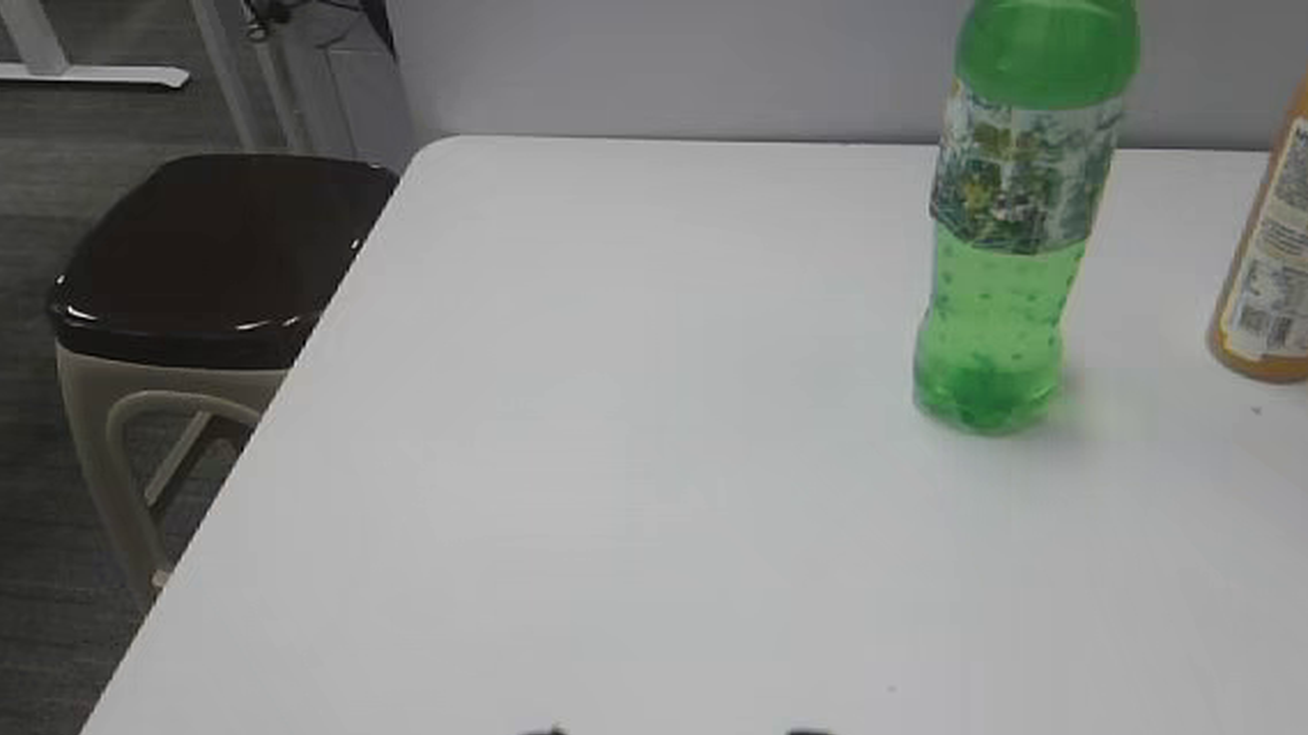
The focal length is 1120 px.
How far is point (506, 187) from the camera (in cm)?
63.2
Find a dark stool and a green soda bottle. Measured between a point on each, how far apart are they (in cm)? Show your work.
Dark stool: pixel (187, 304), depth ≈ 85.3 cm
Green soda bottle: pixel (1044, 67), depth ≈ 36.9 cm
Offset across the image ≈ 47.6 cm
Depth offset = 85.3 − 36.9 = 48.4 cm
Total distance = √(offset across the image² + depth offset²) = √(47.6² + 48.4²) = 67.9 cm
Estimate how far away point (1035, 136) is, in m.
0.380
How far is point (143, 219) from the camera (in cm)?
94.3
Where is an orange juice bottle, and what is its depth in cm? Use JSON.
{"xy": [1304, 258], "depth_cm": 44.7}
